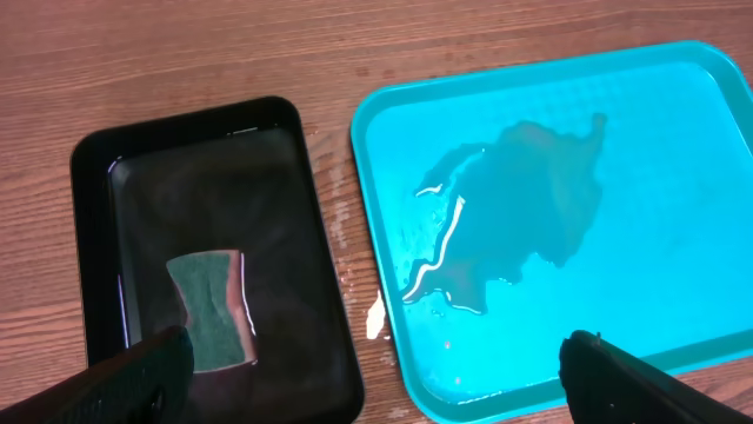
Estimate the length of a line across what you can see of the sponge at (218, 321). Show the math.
True span ~ 9.0 cm
Edge pixels: (201, 252), (230, 366)
Span in pixels = sqrt((230 - 201)**2 + (366 - 252)**2) = 118 px
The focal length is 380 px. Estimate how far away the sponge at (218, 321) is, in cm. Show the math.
Distance = focal length * true span / span in pixels = 380 * 9.0 / 118 = 29.0 cm
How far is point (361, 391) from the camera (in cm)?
28.7
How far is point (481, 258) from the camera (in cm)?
34.4
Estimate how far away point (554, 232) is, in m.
0.354
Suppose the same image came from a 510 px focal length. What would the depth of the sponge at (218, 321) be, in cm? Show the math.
Distance = focal length * true span / span in pixels = 510 * 9.0 / 118 = 38.9 cm
